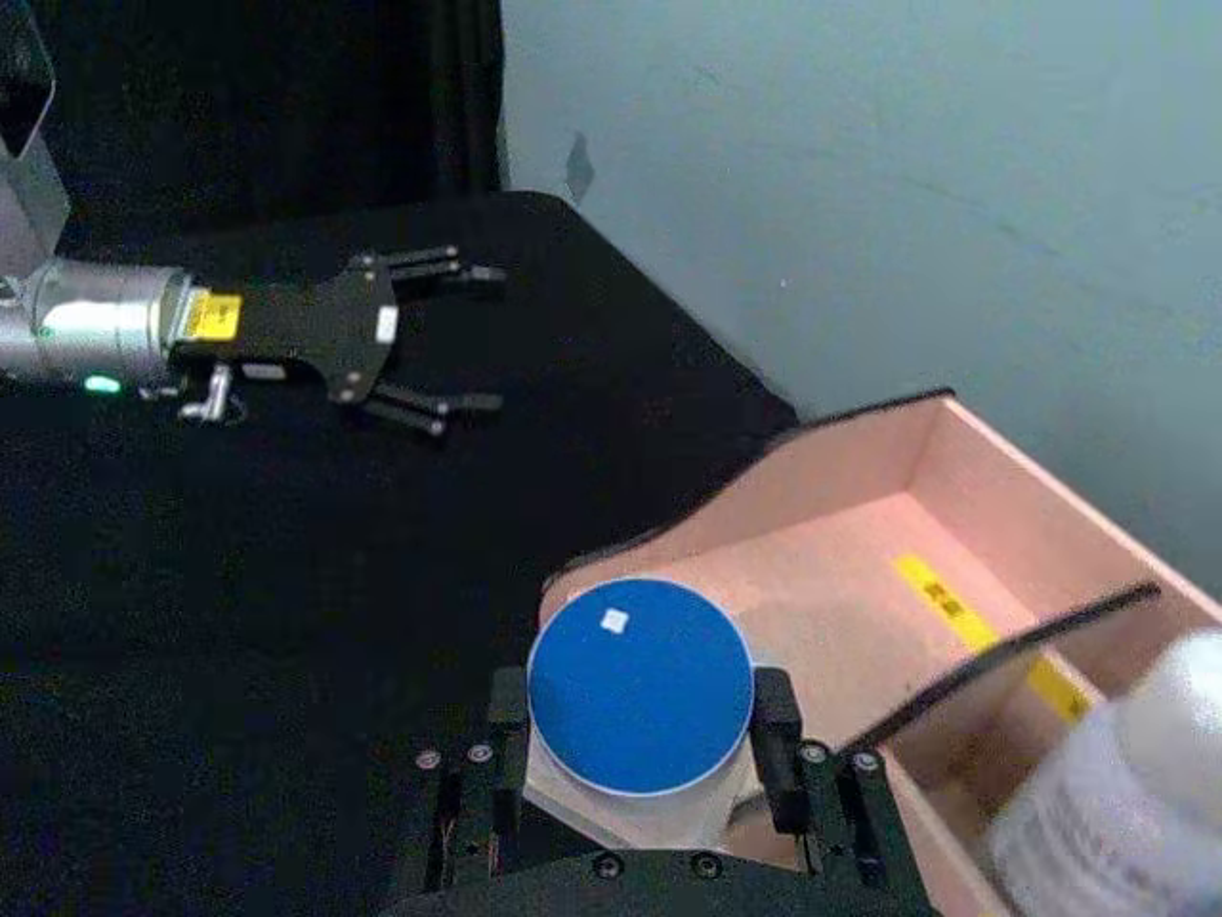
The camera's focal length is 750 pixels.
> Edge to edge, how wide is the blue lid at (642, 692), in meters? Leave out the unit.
0.046
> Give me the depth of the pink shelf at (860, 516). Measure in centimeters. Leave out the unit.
33.9
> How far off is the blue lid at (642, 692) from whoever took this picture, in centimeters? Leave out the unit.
15.4
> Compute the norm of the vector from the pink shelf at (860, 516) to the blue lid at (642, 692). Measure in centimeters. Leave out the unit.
21.5
